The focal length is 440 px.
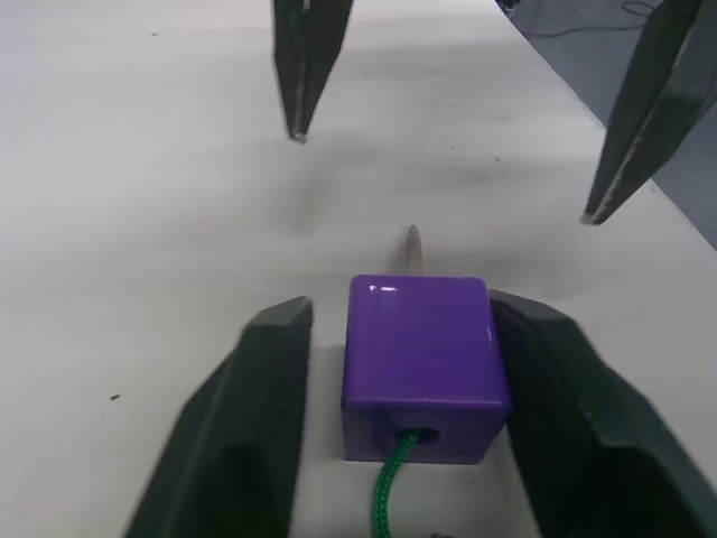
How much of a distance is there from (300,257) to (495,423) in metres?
0.075

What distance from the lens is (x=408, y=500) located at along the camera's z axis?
0.088 metres

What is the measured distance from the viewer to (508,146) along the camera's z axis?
172mm

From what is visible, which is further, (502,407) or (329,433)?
(329,433)

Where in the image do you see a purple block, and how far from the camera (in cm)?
(420, 359), 7.9 cm

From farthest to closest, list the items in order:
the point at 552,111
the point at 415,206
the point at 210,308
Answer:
the point at 552,111
the point at 415,206
the point at 210,308

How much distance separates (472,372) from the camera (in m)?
0.077

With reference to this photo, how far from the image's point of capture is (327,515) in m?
0.086

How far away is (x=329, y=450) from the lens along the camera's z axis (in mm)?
94

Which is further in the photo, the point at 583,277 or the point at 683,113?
the point at 583,277

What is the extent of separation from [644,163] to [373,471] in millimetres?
83

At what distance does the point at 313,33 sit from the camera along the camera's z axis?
0.338ft

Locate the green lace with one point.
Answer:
(383,497)

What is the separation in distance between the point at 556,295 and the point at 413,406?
6.8 centimetres

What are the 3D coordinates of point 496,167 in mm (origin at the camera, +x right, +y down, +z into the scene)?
(51, -37, 162)

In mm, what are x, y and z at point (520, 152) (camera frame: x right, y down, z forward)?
(62, -44, 169)

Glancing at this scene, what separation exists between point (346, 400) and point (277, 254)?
0.220 feet

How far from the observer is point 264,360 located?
7.4 centimetres

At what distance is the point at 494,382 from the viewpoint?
0.247ft
